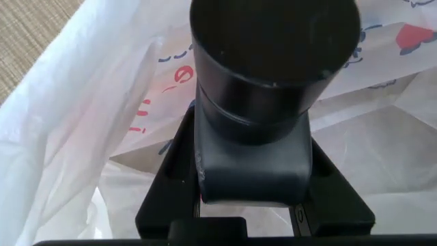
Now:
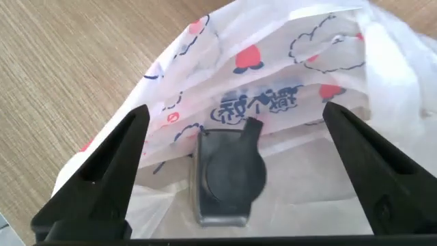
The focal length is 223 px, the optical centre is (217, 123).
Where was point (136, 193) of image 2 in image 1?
[135, 183]
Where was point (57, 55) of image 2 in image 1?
out of view
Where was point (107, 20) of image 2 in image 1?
out of view
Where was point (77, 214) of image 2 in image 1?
on the gripper
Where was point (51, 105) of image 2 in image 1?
[15, 61]
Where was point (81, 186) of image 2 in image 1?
on the gripper
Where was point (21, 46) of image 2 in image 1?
out of view
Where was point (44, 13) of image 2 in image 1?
out of view
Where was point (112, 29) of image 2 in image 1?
out of view
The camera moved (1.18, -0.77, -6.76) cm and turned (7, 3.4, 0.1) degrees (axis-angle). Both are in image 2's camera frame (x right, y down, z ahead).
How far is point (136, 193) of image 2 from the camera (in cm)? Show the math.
Match in image 1: (135, 183)
Lens distortion: small
With the camera's turn undone = (135, 183) rotated by (-7, -3.4, -0.1) degrees = (116, 215)
Shift in y = 215 - 193 = 22 px
Pixels from centre = 215 - 123 = 92 px
Depth = (focal length * move down - pixels from centre * move ahead) / shift = (223 * (-0.77) - 92 * (-6.76)) / 22 = (-171.71 - (-621.92)) / 22 = 450.21 / 22 = 20.5 cm
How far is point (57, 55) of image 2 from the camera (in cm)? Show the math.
Match in image 1: out of view, so can't triangulate
Estimated depth ~ 23.7 cm
